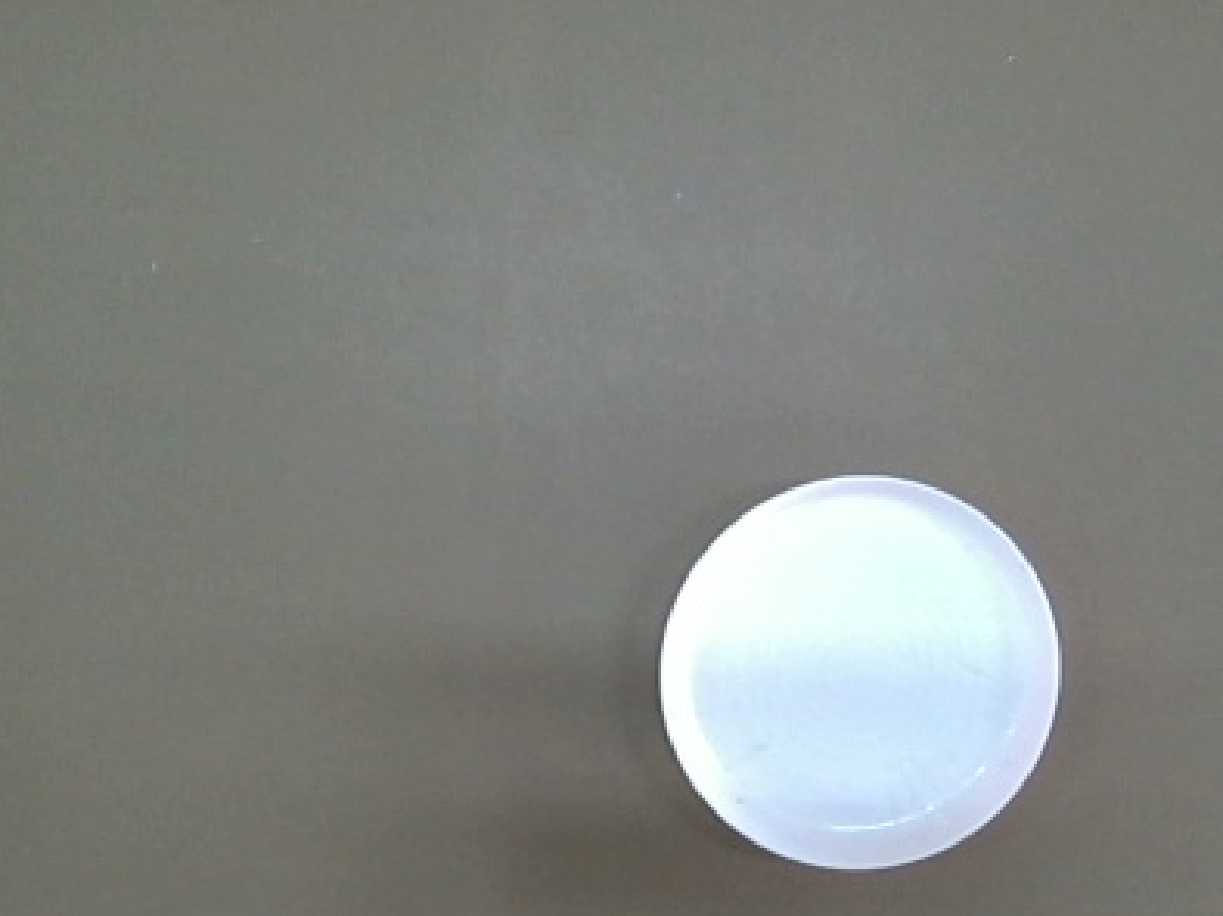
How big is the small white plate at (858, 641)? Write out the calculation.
Actual span ≈ 18.3 cm
Opposite edges: (722, 811), (1001, 532)
Apparent span = √((1001 - 722)² + (811 - 532)²) = 395 px
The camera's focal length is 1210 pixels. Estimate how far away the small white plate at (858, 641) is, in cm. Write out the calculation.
Depth = focal length × actual span / apparent span = 1210 × 18.3 / 395 = 56.1 cm
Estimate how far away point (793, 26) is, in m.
0.533
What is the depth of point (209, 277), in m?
0.545
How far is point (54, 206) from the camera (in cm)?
54.0
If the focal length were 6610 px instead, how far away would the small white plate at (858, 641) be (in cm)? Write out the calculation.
Depth = focal length × actual span / apparent span = 6610 × 18.3 / 395 = 306.2 cm
